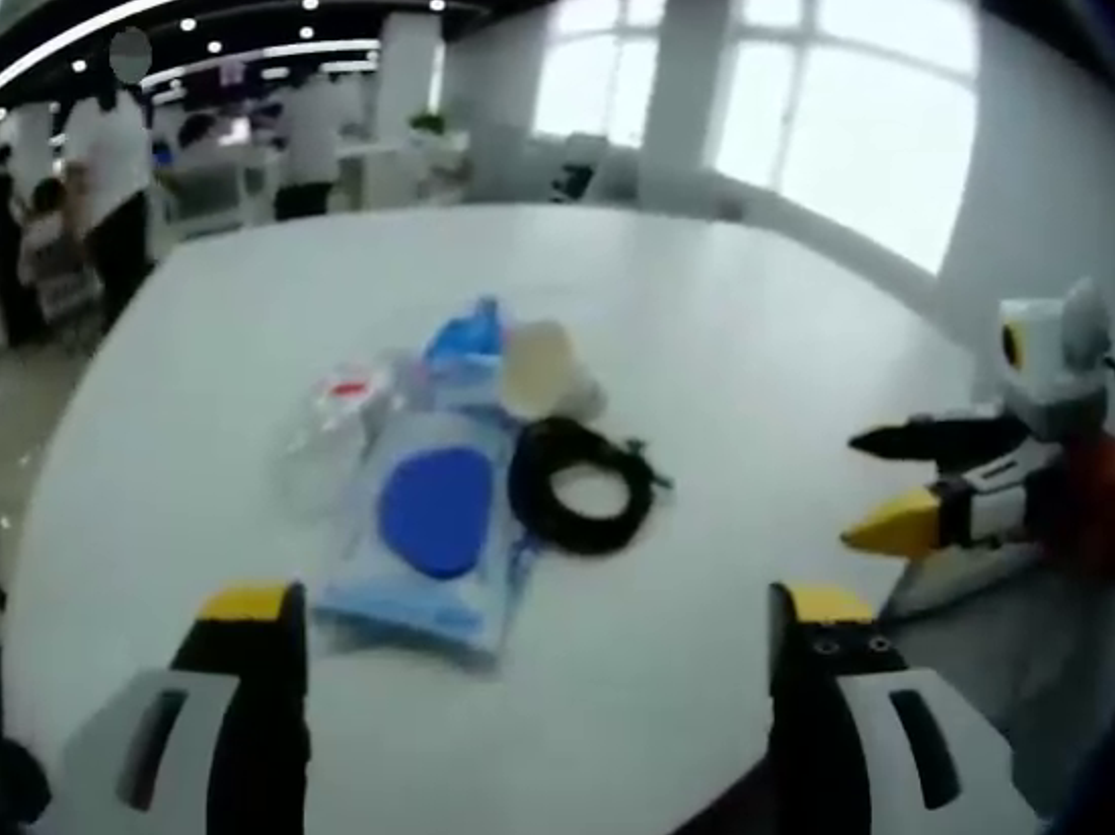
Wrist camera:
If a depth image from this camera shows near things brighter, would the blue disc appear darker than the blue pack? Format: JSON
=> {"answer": "no"}
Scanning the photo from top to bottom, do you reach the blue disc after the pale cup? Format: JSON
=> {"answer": "yes"}
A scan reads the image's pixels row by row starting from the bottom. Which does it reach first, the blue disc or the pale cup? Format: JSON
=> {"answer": "the blue disc"}
